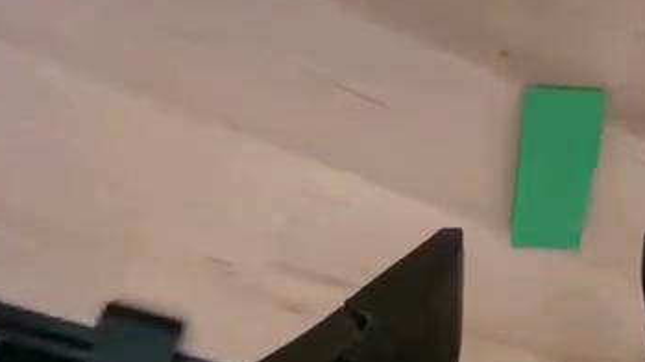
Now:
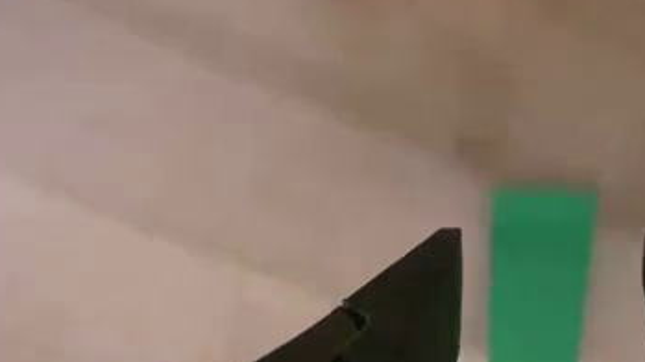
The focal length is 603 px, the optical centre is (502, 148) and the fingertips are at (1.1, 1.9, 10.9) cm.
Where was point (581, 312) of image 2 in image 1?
[589, 190]
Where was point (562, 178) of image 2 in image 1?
[581, 81]
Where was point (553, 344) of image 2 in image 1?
[564, 219]
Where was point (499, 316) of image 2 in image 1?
[523, 197]
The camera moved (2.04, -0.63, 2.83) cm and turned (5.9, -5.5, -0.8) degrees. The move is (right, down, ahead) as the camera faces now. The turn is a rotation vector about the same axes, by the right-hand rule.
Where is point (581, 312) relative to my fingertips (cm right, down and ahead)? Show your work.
In image 1: (589, 190)
Lens distortion: small
Corrected for the turn = (589, 190) rotated by (-5.9, 5.5, 0.8) degrees = (650, 256)
Parallax in x = 650 - 581 = 69 px
Pixels from centre = 650 - 502 = 148 px
Depth = (focal length * move right - pixels from centre * move ahead) / parallax = (603 * 2.04 - 148 * 2.83) / 69 = (1230.12 - 418.84) / 69 = 811.28 / 69 = 11.8 cm
Right of the camera = (x - centre x) * depth / focal length = (581 - 502) * 11.8 / 603 = 1.5 cm
Down from the camera = (y - centre y) * depth / focal length = (312 - 148) * 11.8 / 603 = 3.2 cm
From the fingertips = (right, down, depth) - fingertips = (1.5, 3.2, 11.8) - (1.1, 1.9, 10.9) = (0.4, 1.3, 0.9) cm
If I closed now, would that point be between the fingertips? maybe
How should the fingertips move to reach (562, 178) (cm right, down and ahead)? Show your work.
In image 1: (581, 81)
Lens distortion: small
Corrected for the turn = (581, 81) rotated by (-5.9, 5.5, 0.8) degrees = (641, 144)
Parallax in x = 641 - 562 = 79 px
Pixels from centre = 641 - 502 = 139 px
Depth = (focal length * move right - pixels from centre * move ahead) / parallax = (603 * 2.04 - 139 * 2.83) / 79 = (1230.12 - 393.37) / 79 = 836.75 / 79 = 10.6 cm
Right of the camera = (x - centre x) * depth / focal length = (562 - 502) * 10.6 / 603 = 1.1 cm
Down from the camera = (y - centre y) * depth / focal length = (178 - 148) * 10.6 / 603 = 0.5 cm
From the fingertips = (right, down, depth) - fingertips = (1.1, 0.5, 10.6) - (1.1, 1.9, 10.9) = (0.0, -1.4, -0.3) cm
If I closed now, would that point be between the fingertips? maybe
